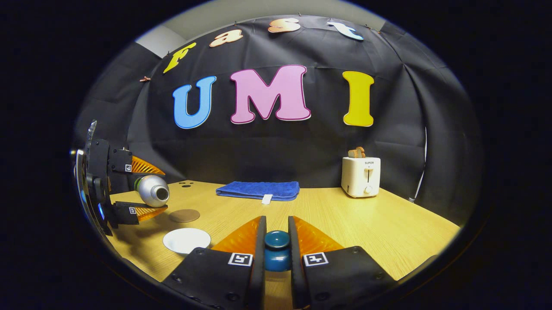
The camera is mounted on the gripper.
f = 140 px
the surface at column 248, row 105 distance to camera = 61.3 cm
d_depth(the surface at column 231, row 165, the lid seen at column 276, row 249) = 61.5 cm
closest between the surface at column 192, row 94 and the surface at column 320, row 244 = The surface at column 320, row 244
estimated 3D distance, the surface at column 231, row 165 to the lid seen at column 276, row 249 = 66.1 cm
